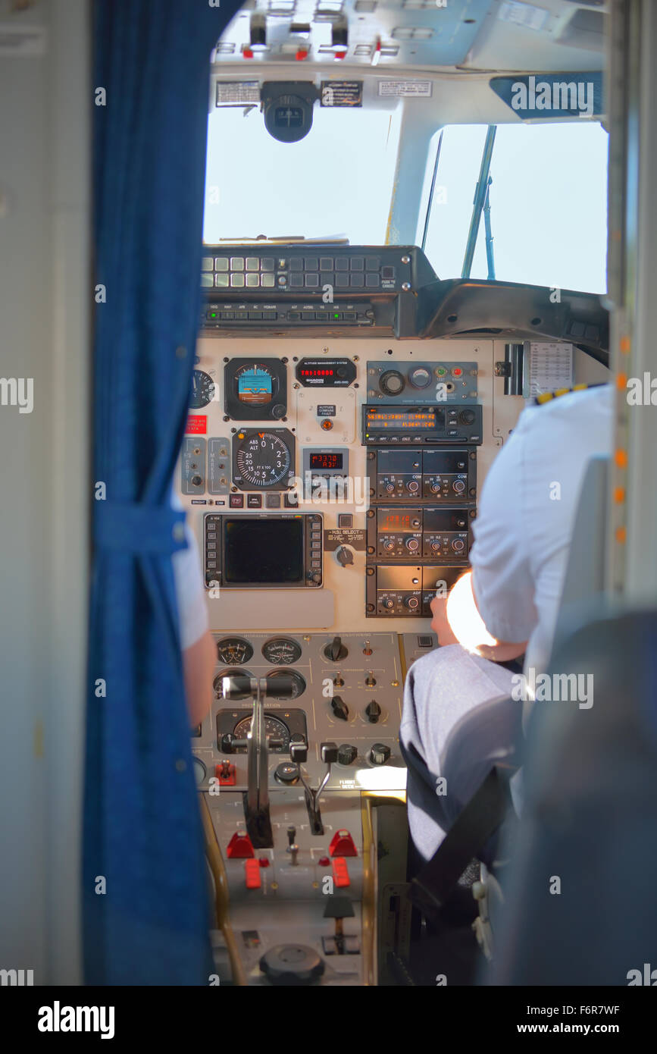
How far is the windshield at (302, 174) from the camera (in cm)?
251.2
